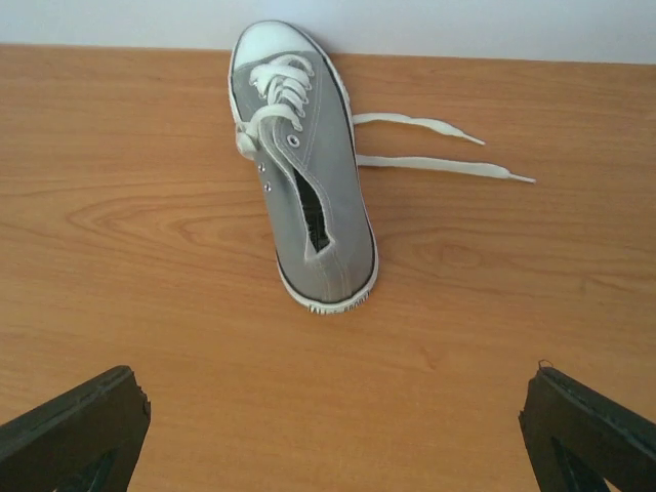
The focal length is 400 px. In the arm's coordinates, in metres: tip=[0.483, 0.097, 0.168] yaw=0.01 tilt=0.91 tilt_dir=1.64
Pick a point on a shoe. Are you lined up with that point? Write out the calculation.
Shoe: at (294, 122)
Where the gripper would land if lowered straight down: (357, 422)
Offset right in the picture ≈ -0.033 m
Offset up in the picture ≈ 0.171 m
Picture right, in the arm's axes = (cos(yaw), sin(yaw)) = (cos(0.01), sin(0.01)) = (1.000, 0.010)
Picture up, in the arm's axes = (-sin(yaw), cos(yaw)) = (-0.010, 1.000)
Move = offset right × picture right + offset up × picture up = -0.033 × (1.000, 0.010) + 0.171 × (-0.010, 1.000) = (-0.035, 0.171) m
Target = tip + move = (0.483, 0.097) + (-0.035, 0.171) = (0.448, 0.268) m
Distance to move = √((-0.035)² + 0.171²) = 0.175 m
Lined up (within 0.02 m)? 0.175 ≥ 0.02, so no
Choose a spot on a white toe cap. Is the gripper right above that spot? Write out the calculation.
White toe cap: at (268, 38)
Where the gripper would land if lowered straight down: (357, 422)
Offset right in the picture ≈ -0.064 m
Offset up in the picture ≈ 0.281 m
Picture right, in the arm's axes = (cos(yaw), sin(yaw)) = (cos(0.01), sin(0.01)) = (1.000, 0.010)
Picture up, in the arm's axes = (-sin(yaw), cos(yaw)) = (-0.010, 1.000)
Move = offset right × picture right + offset up × picture up = -0.064 × (1.000, 0.010) + 0.281 × (-0.010, 1.000) = (-0.067, 0.280) m
Target = tip + move = (0.483, 0.097) + (-0.067, 0.280) = (0.416, 0.377) m
Distance to move = √((-0.067)² + 0.280²) = 0.288 m
Lined up (within 0.02 m)? 0.288 ≥ 0.02, so no
